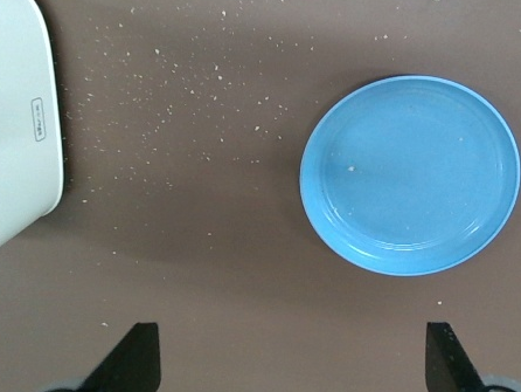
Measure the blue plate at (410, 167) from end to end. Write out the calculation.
Real span ~ 19.6 cm
Opposite edges: (300, 175), (519, 175)
Span in pixels = 519 - 300 = 219 px
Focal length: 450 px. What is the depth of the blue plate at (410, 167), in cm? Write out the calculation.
Depth = focal length * real span / span in pixels = 450 * 19.6 / 219 = 40.3 cm
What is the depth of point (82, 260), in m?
0.486
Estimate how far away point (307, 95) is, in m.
0.410
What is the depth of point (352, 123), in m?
0.409
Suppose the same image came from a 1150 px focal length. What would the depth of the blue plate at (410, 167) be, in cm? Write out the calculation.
Depth = focal length * real span / span in pixels = 1150 * 19.6 / 219 = 102.9 cm
